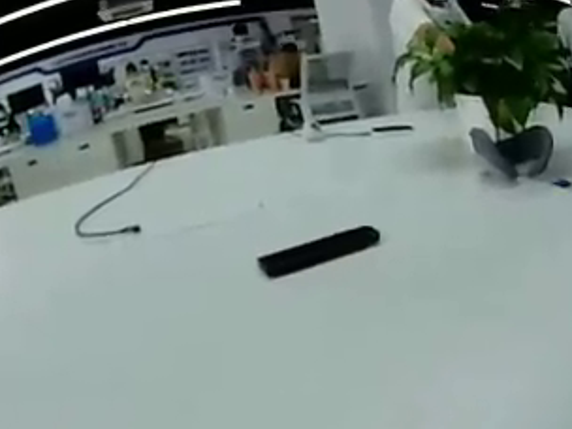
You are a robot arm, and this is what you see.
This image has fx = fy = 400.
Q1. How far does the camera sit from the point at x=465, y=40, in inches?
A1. About 26.7 in

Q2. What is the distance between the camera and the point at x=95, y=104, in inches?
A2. About 133.3 in

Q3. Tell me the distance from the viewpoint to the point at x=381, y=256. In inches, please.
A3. About 17.6 in

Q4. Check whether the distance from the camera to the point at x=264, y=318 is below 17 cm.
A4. No

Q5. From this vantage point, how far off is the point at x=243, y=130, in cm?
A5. About 278.7 cm

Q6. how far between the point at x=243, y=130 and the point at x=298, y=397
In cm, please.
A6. About 263.9 cm

